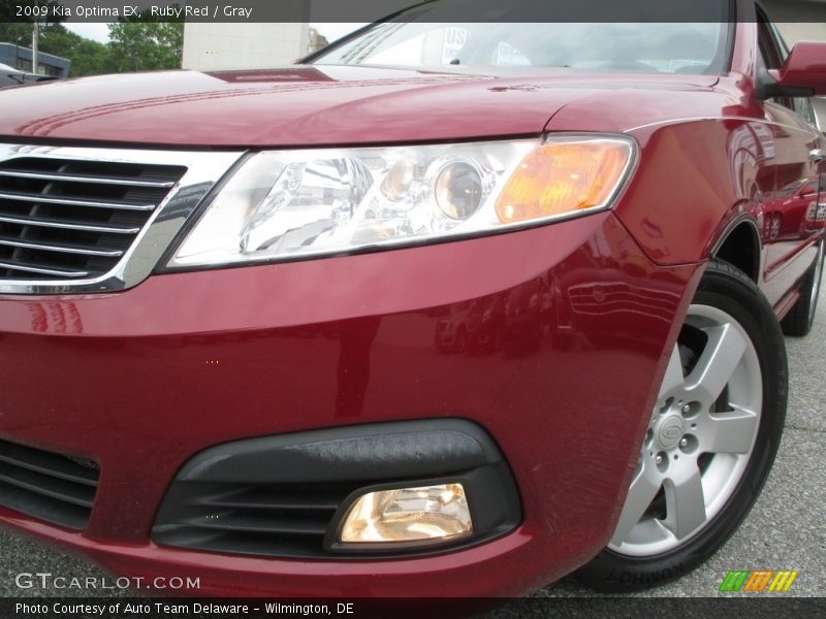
camera depth of pixel x=133, y=456 = 5.3 ft.
the tire at x=701, y=437 depth (from camera) = 6.9 ft.
pixel x=636, y=270 distance from the fog light housing at x=409, y=516 = 1.6 ft.
viewer distance to the fog light housing = 5.4 ft.
point-to-point distance the windshield at x=540, y=46–the tire at x=701, y=437 = 3.6 ft.
